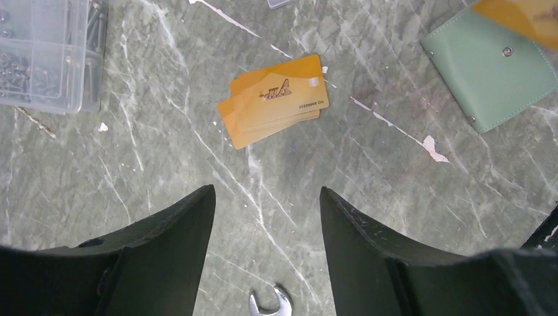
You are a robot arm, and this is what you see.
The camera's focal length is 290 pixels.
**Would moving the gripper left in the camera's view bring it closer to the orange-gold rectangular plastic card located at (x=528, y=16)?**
No

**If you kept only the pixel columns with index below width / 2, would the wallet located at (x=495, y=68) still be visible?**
No

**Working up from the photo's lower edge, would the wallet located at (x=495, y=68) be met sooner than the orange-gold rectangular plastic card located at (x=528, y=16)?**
Yes

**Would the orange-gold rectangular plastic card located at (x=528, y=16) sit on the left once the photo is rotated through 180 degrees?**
Yes

